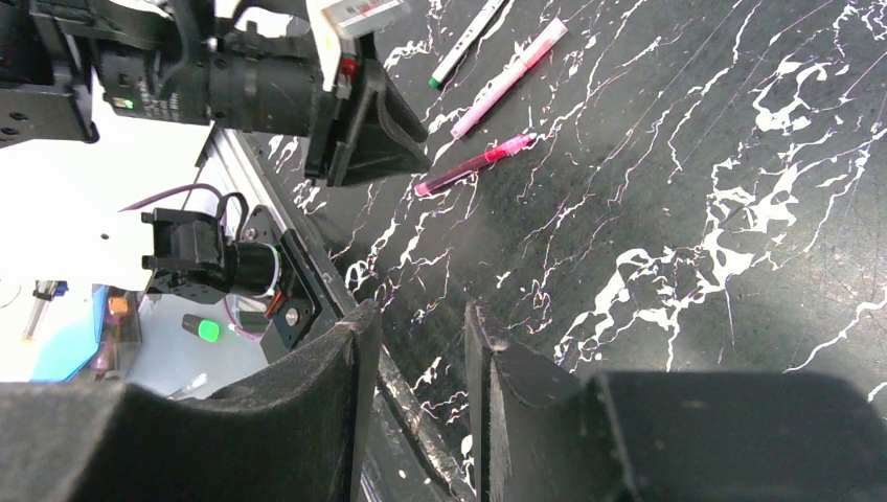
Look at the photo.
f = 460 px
Tell me: right or left, which direction moves the gripper toward the pink pen at (555, 30)?
A. right
B. left
A. right
I need the white pen at (470, 33) lined up with the gripper without moving the gripper. Should I move it left or right, as it appears in the image?
A. left
B. right
A. left
